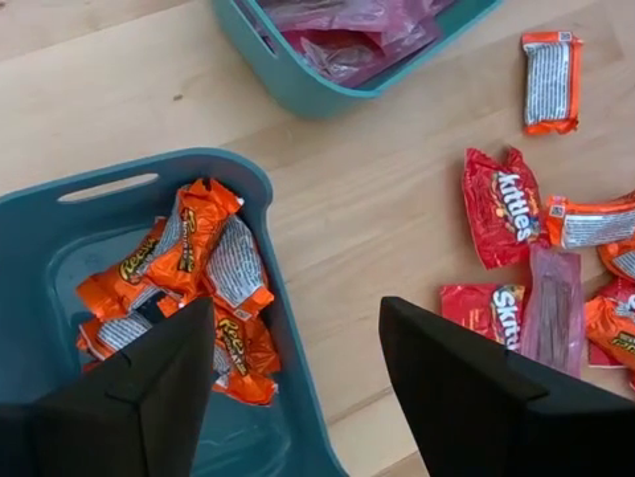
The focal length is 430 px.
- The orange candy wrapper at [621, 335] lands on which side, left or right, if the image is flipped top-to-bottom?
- right
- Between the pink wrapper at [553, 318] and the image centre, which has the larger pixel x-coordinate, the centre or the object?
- the object
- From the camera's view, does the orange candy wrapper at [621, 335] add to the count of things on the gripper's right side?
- yes
